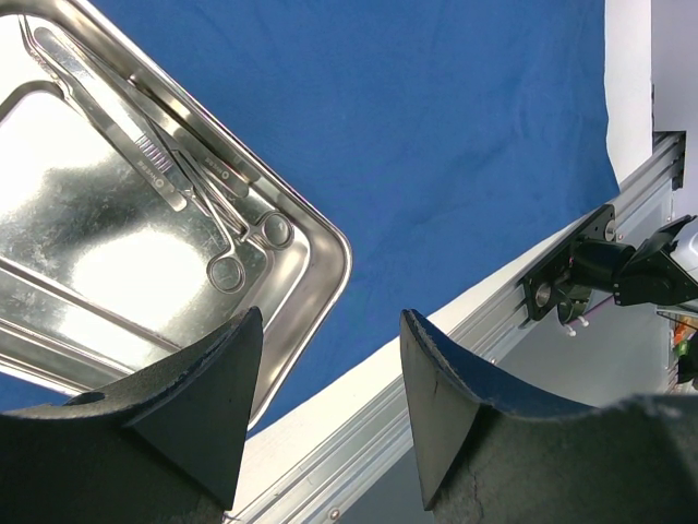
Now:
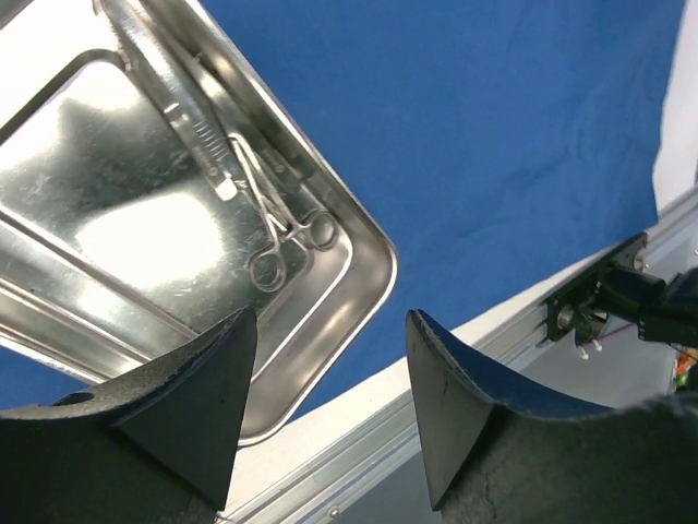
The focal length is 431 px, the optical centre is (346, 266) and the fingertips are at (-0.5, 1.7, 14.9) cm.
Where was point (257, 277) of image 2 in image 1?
[218, 280]
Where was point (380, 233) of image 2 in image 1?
[328, 225]
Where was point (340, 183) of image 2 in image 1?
[285, 184]
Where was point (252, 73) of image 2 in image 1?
[179, 87]
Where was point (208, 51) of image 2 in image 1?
[138, 73]
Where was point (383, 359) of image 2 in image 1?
[359, 352]
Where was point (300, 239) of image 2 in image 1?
[256, 240]
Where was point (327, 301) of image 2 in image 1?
[292, 298]
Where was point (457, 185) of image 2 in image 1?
[405, 174]
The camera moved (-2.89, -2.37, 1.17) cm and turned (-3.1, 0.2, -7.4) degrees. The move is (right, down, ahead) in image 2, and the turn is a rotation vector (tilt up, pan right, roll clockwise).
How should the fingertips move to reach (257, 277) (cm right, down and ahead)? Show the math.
In image 1: (218, 280)
Lens distortion: small
Without the rotation = (218, 280) rotated by (3.1, -0.2, 7.4) degrees = (217, 240)
Shift in x = 217 - 257 = -40 px
Pixels from centre = 217 - 346 = -129 px
Depth = (focal length · move right - pixels from centre · move ahead) / shift = (431 · (-2.89) - (-129) · 1.17) / (-40) = (-1245.59 - (-150.93)) / (-40) = -1094.66 / (-40) = 27.4 cm
Right of the camera = (x - centre x) · depth / focal length = (257 - 346) · 27.4 / 431 = -5.7 cm
Down from the camera = (y - centre y) · depth / focal length = (277 - 266) · 27.4 / 431 = 0.7 cm
Offset = (right, down, depth) - fingertips = (-5.7, 0.7, 27.4) - (-0.5, 1.7, 14.9) = (-5.2, -1.0, 12.5) cm
Would the fingertips close on that exact spot? no
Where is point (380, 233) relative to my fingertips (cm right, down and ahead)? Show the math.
In image 1: (328, 225)
Lens distortion: small
Without the rotation = (328, 225) rotated by (3.1, -0.2, 7.4) degrees = (333, 199)
Shift in x = 333 - 380 = -47 px
Pixels from centre = 333 - 346 = -13 px
Depth = (focal length · move right - pixels from centre · move ahead) / shift = (431 · (-2.89) - (-13) · 1.17) / (-47) = (-1245.59 - (-15.21)) / (-47) = -1230.38 / (-47) = 26.2 cm
Right of the camera = (x - centre x) · depth / focal length = (380 - 346) · 26.2 / 431 = 2.1 cm
Down from the camera = (y - centre y) · depth / focal length = (233 - 266) · 26.2 / 431 = -2.0 cm
Offset = (right, down, depth) - fingertips = (2.1, -2.0, 26.2) - (-0.5, 1.7, 14.9) = (2.6, -3.7, 11.3) cm
Would the fingertips close on that exact spot? no
